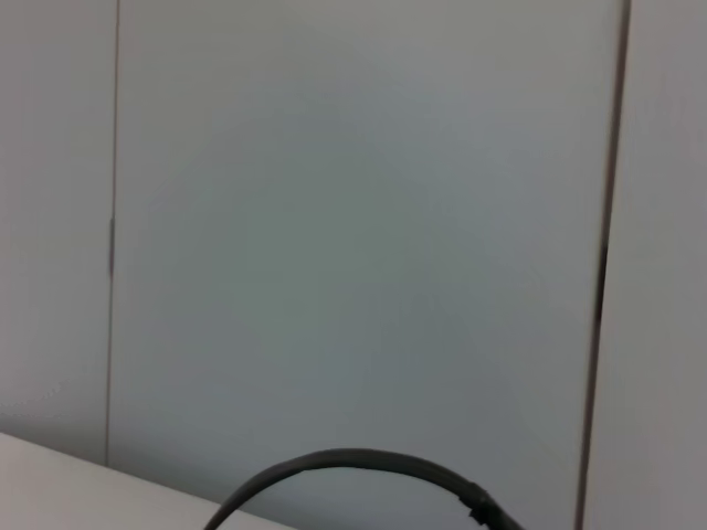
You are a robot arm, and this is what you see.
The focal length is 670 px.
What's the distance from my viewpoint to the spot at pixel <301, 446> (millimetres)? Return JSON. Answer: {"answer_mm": 491}
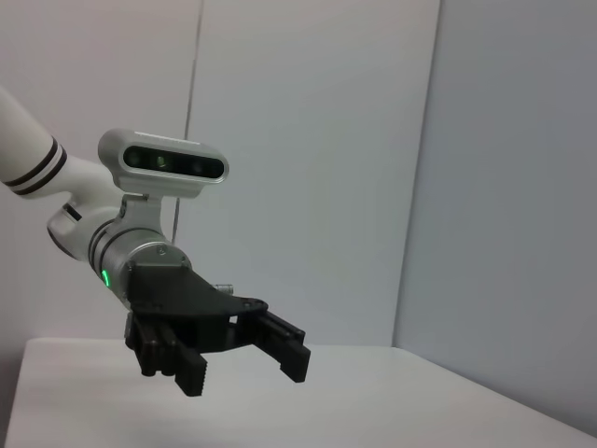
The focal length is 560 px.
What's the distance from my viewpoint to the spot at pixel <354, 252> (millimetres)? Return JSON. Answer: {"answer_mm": 945}
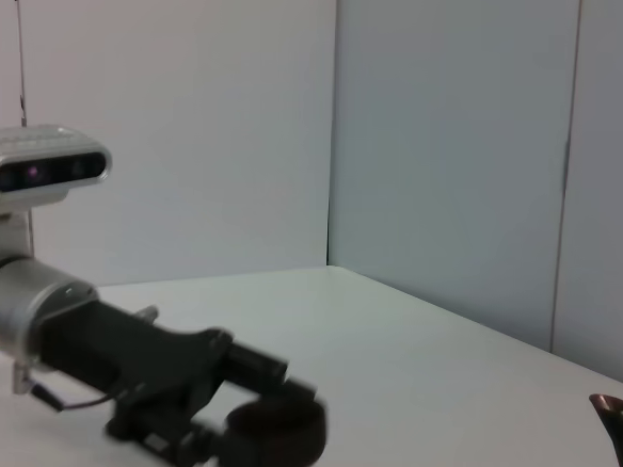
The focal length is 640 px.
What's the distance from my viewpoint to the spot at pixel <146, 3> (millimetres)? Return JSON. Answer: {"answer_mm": 774}
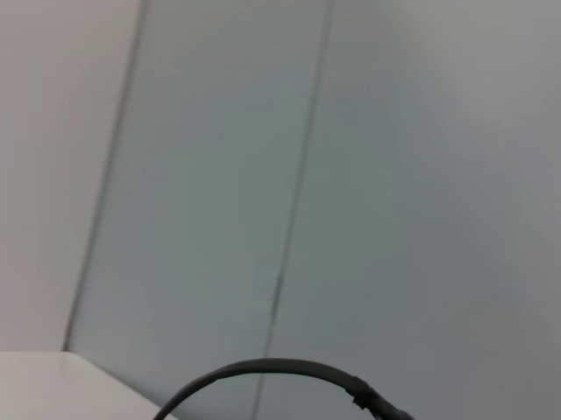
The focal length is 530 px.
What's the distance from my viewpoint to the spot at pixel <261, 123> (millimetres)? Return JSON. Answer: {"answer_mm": 672}
